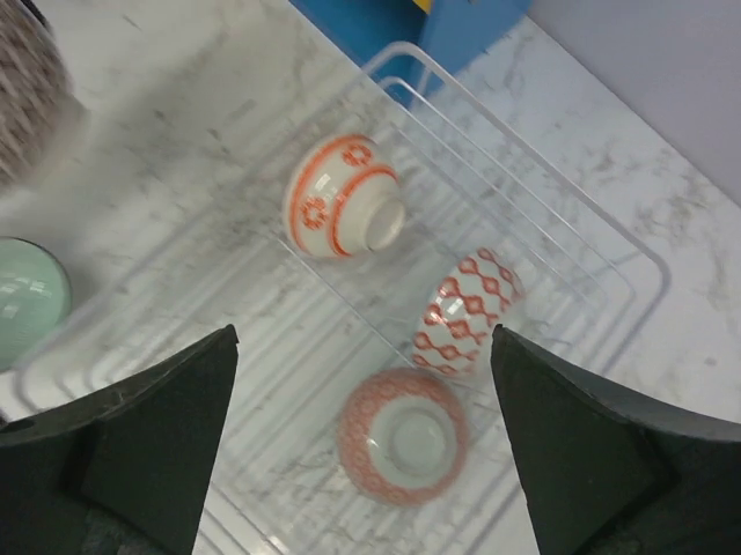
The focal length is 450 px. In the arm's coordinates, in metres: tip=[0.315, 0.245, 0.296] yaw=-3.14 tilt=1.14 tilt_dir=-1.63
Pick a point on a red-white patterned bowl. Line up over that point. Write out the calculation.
Red-white patterned bowl: at (402, 434)
Where the gripper would land: (321, 381)
Gap right in the picture ~ 0.059 m
Gap up in the picture ~ -0.042 m
Picture right, in the arm's axes = (cos(yaw), sin(yaw)) = (cos(-3.14), sin(-3.14)) = (-1.000, -0.002)
Picture up, in the arm's axes = (-sin(yaw), cos(yaw)) = (0.002, -1.000)
Move = gap right * picture right + gap up * picture up = 0.059 * (-1.000, -0.002) + (-0.042) * (0.002, -1.000) = (-0.059, 0.042) m
Goal = tip + move = (0.315, 0.245) + (-0.059, 0.042) = (0.256, 0.287) m
Length of the move = sqrt((-0.059)**2 + 0.042**2) = 0.072 m
Already lined up (within 0.02 m)? 0.072 >= 0.02, so no
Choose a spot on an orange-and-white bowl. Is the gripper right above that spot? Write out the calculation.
Orange-and-white bowl: at (343, 207)
Where the gripper would land: (321, 381)
Gap right in the picture ~ 0.008 m
Gap up in the picture ~ 0.123 m
Picture right, in the arm's axes = (cos(yaw), sin(yaw)) = (cos(-3.14), sin(-3.14)) = (-1.000, -0.002)
Picture up, in the arm's axes = (-sin(yaw), cos(yaw)) = (0.002, -1.000)
Move = gap right * picture right + gap up * picture up = 0.008 * (-1.000, -0.002) + 0.123 * (0.002, -1.000) = (-0.008, -0.123) m
Goal = tip + move = (0.315, 0.245) + (-0.008, -0.123) = (0.307, 0.122) m
Length of the move = sqrt((-0.008)**2 + (-0.123)**2) = 0.123 m
Lined up (within 0.02 m)? 0.123 >= 0.02, so no
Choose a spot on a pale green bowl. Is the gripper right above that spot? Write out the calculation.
Pale green bowl: at (35, 283)
Where the gripper would land: (321, 381)
Gap right in the picture ~ -0.248 m
Gap up in the picture ~ 0.079 m
Picture right, in the arm's axes = (cos(yaw), sin(yaw)) = (cos(-3.14), sin(-3.14)) = (-1.000, -0.002)
Picture up, in the arm's axes = (-sin(yaw), cos(yaw)) = (0.002, -1.000)
Move = gap right * picture right + gap up * picture up = -0.248 * (-1.000, -0.002) + 0.079 * (0.002, -1.000) = (0.248, -0.079) m
Goal = tip + move = (0.315, 0.245) + (0.248, -0.079) = (0.563, 0.166) m
Length of the move = sqrt(0.248**2 + (-0.079)**2) = 0.260 m
Lined up (within 0.02 m)? 0.260 >= 0.02, so no
